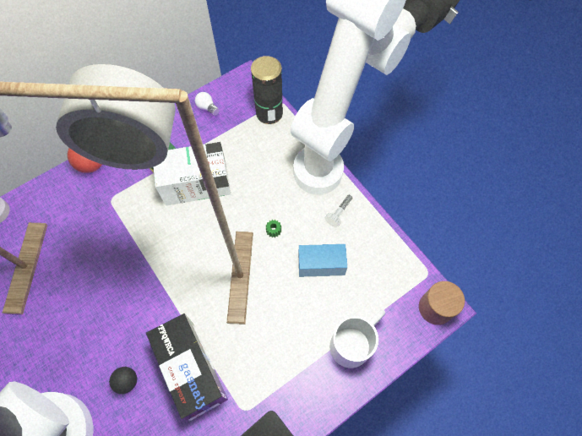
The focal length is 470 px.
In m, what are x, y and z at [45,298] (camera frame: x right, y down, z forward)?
(-0.407, 0.134, 0.785)

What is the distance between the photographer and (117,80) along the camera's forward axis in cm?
40.8

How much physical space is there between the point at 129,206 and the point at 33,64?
352mm

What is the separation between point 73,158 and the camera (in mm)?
839

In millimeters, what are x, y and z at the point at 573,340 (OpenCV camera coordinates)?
(819, 356, 1343)

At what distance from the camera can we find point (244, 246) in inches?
31.85

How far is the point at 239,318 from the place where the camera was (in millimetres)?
757

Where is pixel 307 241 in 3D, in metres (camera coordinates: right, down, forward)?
(0.030, 0.041, 0.825)

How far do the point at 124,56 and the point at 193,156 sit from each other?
388mm

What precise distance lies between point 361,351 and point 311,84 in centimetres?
121.1

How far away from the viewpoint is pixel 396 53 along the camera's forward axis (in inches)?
28.73

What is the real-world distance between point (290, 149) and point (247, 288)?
0.287 m

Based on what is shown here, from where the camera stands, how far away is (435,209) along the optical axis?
1.519 metres

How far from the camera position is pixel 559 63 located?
5.811 feet

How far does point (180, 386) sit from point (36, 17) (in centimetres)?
69.7

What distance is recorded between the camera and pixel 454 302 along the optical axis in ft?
2.356

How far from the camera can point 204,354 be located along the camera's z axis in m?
0.701
